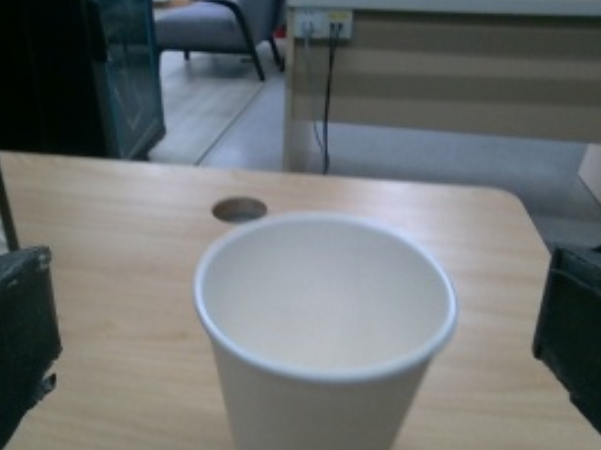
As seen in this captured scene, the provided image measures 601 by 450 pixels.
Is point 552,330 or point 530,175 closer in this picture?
point 552,330

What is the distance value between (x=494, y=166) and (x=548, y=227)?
1.674 feet

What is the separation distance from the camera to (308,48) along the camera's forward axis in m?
1.508

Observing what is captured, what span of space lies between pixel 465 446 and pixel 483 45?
1433mm

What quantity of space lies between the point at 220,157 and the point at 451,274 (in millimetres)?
1872

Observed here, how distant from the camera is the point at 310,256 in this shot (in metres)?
0.206

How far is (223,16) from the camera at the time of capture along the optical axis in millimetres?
3121

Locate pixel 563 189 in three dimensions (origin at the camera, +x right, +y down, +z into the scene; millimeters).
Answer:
(1044, -142, 2047)

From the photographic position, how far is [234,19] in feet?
10.226

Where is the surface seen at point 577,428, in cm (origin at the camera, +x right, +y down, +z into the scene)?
(13.8, 10.3, 25.4)

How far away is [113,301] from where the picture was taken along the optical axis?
0.319 m

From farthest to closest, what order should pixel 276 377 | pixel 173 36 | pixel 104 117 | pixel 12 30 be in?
pixel 173 36
pixel 104 117
pixel 12 30
pixel 276 377

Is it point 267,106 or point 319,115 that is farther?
point 267,106

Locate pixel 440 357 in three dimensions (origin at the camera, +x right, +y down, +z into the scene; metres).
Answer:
(0.081, 0.078, 0.292)

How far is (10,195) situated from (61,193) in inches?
1.90

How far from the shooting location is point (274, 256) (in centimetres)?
20.1

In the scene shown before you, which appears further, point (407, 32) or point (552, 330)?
point (407, 32)

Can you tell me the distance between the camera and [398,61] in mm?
1503

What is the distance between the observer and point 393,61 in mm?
1504

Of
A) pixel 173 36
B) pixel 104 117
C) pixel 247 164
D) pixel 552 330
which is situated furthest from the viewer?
pixel 173 36

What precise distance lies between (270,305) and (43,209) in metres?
0.312

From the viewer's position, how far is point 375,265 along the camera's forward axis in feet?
0.654

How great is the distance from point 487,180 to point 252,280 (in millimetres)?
2071
